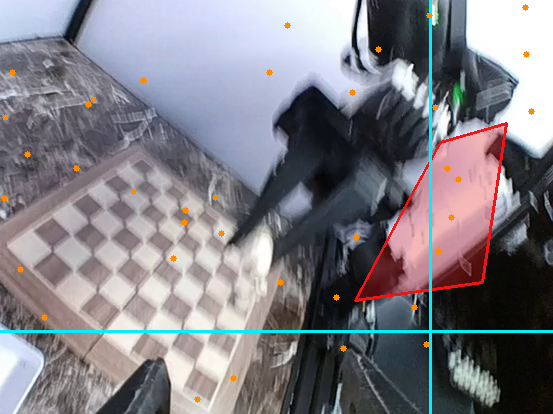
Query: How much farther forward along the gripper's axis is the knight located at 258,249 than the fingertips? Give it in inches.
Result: Around 3.8 inches to go.
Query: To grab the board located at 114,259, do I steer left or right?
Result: Should be left.
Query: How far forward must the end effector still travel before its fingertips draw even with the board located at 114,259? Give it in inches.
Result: About 8.5 inches.
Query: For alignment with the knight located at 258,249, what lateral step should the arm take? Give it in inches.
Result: Best guess: 0.1 inches to the right.
